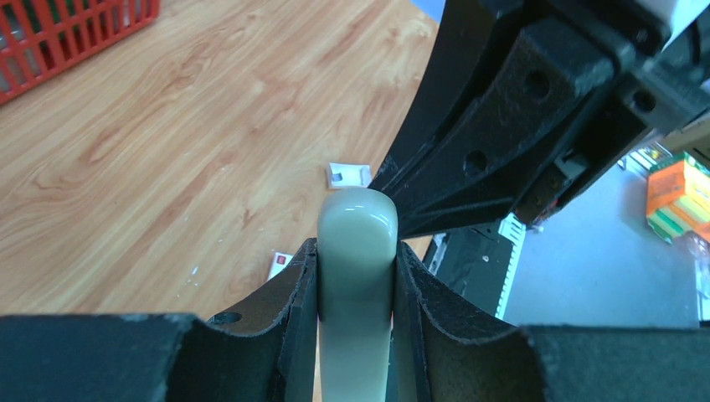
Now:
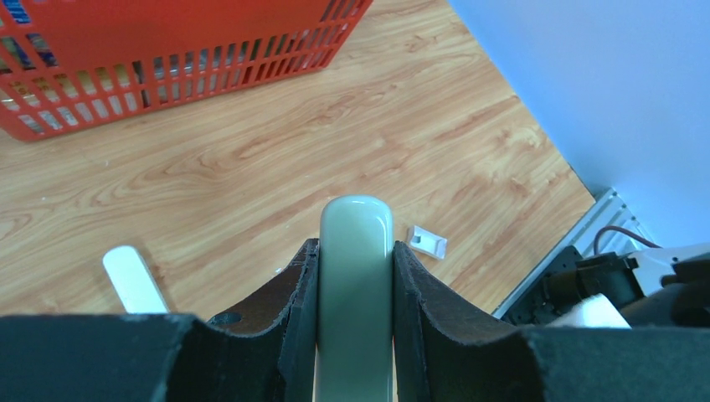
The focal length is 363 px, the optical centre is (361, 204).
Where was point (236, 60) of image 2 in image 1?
[13, 38]
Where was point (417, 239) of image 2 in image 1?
[338, 177]
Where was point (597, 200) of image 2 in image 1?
hidden
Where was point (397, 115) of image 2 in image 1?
[268, 49]
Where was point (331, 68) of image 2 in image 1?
[166, 16]
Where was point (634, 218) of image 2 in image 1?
hidden
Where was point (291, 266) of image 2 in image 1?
on the gripper
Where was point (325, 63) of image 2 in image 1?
[153, 11]
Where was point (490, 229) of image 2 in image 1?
hidden
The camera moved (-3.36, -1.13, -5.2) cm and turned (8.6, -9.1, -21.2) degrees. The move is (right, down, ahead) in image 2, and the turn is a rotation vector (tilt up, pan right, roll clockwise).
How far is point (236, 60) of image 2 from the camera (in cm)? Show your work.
Match in image 1: (13, 38)
Lens distortion: small
Corrected for the turn = (13, 38) rotated by (-8.6, 9.1, 21.2) degrees = (184, 29)
Parallax in x = 184 − 236 = -52 px
Pixels from centre = 184 − 361 = -177 px
Depth = (focal length × move right − pixels from centre × move ahead) ÷ parallax = (363 × (-3.36) − (-177) × (-5.2)) ÷ (-52) = (-1219.68 − 920.4) ÷ (-52) = -2140.08 ÷ (-52) = 41.2 cm
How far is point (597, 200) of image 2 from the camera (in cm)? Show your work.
Match in image 1: hidden, so can't triangulate
Depth ≈ 69.7 cm
